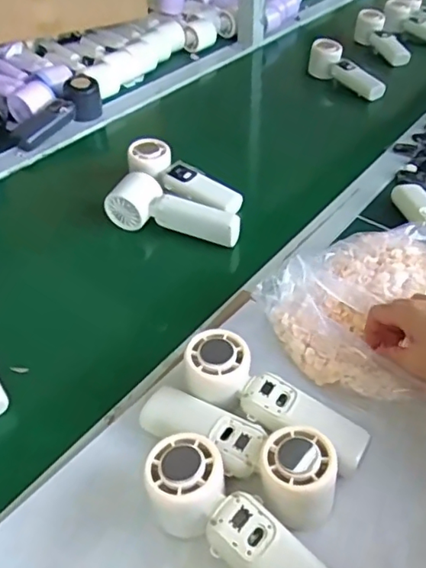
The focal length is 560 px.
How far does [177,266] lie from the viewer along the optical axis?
0.76m

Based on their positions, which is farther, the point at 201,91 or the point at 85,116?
the point at 201,91

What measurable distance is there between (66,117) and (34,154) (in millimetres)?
84

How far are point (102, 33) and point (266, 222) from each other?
98.3 cm

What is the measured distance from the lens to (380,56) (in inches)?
43.82

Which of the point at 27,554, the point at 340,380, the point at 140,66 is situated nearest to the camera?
the point at 27,554

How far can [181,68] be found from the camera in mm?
1070

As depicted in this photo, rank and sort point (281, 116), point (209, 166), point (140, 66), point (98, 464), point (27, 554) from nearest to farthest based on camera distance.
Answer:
point (27, 554), point (98, 464), point (140, 66), point (281, 116), point (209, 166)

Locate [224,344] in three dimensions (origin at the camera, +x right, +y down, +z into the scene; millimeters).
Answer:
(10, 52, 482)

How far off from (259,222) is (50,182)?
3.712 feet

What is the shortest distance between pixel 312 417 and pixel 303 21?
113.8 centimetres

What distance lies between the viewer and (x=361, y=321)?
554 millimetres

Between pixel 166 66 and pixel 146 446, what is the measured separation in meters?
0.81

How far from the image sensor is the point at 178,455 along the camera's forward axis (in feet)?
1.34

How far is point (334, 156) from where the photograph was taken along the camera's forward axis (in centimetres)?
153.6

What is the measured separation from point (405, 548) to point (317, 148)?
1.30m

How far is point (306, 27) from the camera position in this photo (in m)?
1.35

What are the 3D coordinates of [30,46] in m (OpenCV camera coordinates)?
(-0.337, -0.438, 1.038)

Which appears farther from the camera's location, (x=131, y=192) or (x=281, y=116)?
(x=281, y=116)

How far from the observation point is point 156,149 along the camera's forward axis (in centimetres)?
74.2

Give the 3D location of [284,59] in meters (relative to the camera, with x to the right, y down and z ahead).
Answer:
(0.174, -0.547, 1.334)

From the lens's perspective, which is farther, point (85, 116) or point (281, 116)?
point (281, 116)

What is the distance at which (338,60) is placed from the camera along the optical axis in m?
0.99
